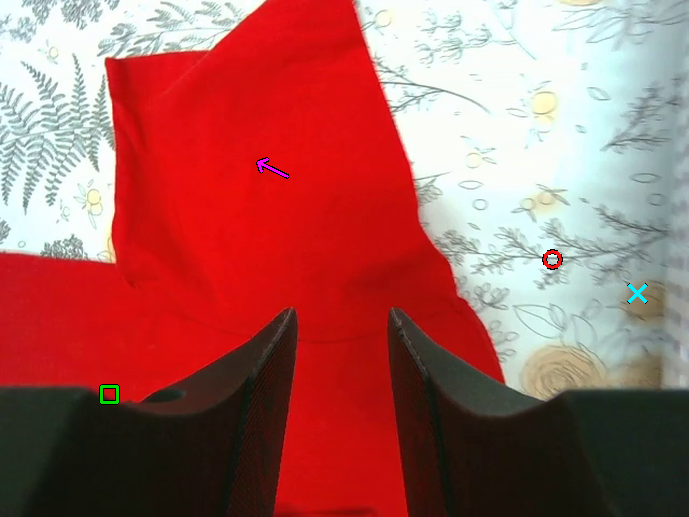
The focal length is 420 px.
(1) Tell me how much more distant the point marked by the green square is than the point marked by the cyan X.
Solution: 7.5 centimetres more distance.
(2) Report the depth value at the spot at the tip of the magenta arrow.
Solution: Looks like 24.0 centimetres.
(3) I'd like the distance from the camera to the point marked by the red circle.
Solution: Looks like 20.8 centimetres.
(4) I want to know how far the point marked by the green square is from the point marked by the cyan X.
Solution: Estimated: 31.2 centimetres.
